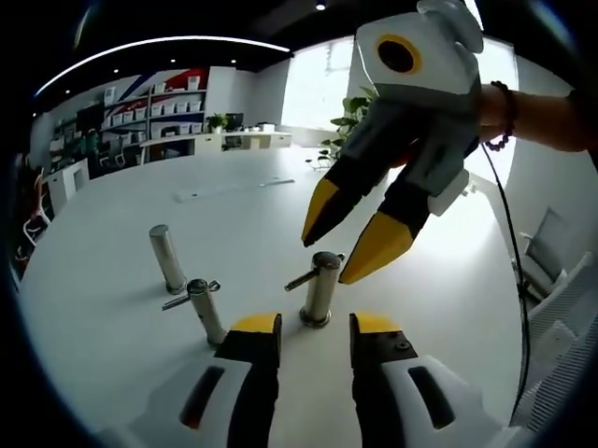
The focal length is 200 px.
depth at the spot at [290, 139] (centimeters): 326
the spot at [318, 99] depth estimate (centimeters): 322
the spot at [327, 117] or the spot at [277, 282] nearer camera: spot at [277, 282]
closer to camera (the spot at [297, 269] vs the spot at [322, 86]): spot at [297, 269]
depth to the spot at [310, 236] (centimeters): 14
